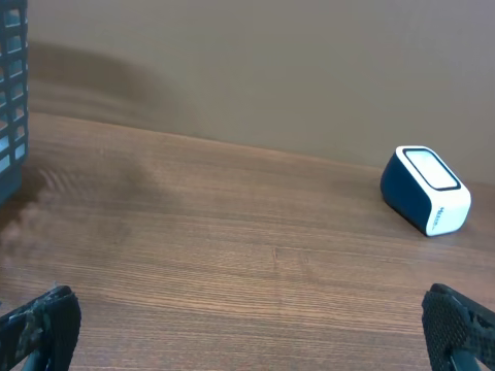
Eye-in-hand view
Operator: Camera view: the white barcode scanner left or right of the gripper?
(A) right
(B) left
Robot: (A) right
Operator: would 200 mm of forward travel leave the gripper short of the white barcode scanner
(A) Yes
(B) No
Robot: (A) Yes
